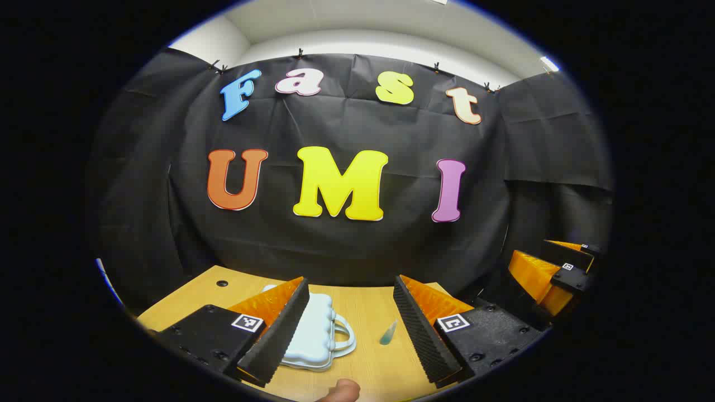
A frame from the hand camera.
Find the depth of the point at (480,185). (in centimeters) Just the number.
68.7

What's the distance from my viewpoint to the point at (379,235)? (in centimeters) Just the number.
67.0

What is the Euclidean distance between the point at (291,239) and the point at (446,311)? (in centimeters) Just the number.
65.7

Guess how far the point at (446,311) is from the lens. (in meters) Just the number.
0.074

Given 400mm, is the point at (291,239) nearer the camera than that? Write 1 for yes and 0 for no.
0

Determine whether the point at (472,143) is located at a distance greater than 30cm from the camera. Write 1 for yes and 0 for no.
1

